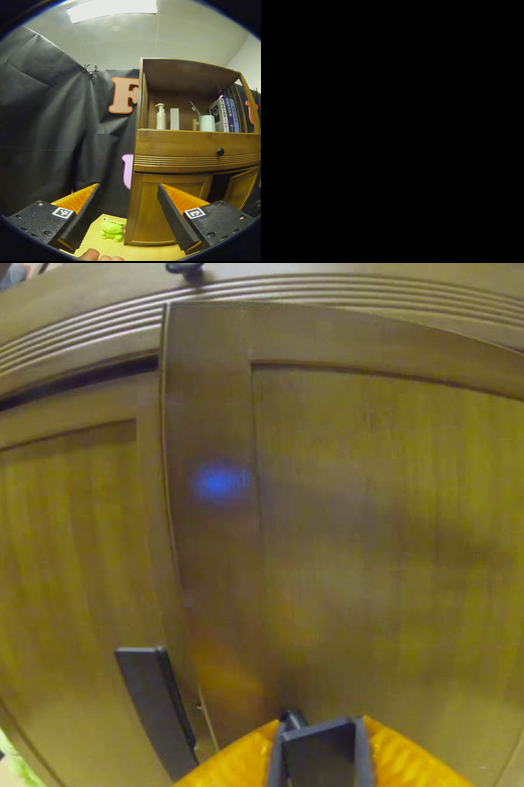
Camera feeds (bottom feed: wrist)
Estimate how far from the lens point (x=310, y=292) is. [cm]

Depth: 16.3 centimeters.

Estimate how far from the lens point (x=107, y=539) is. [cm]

Depth: 18.4 centimeters.

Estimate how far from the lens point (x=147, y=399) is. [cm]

Depth: 17.2 centimeters.

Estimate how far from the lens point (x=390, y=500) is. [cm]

Depth: 15.5 centimeters.

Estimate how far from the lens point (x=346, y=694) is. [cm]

Depth: 16.7 centimeters.

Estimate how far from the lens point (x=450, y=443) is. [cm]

Depth: 15.3 centimeters.

